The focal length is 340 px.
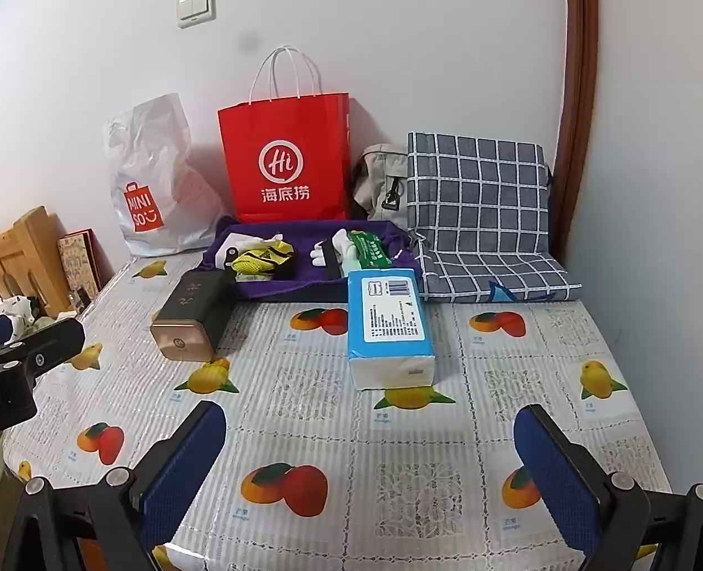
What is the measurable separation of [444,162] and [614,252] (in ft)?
1.263

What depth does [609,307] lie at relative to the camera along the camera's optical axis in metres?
0.549

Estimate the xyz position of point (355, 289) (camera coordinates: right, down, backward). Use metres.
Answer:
(0.005, 0.006, -0.430)

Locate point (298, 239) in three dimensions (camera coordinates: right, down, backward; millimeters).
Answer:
(-103, -89, -659)

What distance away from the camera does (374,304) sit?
404 mm

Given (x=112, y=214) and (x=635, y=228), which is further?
(x=112, y=214)

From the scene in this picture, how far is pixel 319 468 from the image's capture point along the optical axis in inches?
11.62

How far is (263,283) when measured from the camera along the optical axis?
19.56 inches

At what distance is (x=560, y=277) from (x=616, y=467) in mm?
327

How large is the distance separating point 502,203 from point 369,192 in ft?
0.834

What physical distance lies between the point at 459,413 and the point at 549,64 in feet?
2.403

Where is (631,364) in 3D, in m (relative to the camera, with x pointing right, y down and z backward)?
(0.514, 0.138, -0.462)

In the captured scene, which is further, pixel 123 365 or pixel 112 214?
pixel 112 214

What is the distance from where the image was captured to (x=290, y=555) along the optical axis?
221 millimetres

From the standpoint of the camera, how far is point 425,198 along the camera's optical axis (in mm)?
555

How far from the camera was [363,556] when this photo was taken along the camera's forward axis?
0.721 feet

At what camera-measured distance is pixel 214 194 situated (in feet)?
2.156

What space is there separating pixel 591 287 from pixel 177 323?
77.6 centimetres

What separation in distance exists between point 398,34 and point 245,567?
0.840 m

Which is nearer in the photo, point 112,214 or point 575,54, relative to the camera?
point 575,54

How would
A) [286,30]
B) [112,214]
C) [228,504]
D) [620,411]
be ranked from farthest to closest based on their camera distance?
[112,214] > [286,30] > [620,411] > [228,504]

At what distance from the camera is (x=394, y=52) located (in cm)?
57.3

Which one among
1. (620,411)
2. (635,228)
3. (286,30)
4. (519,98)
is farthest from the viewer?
(519,98)
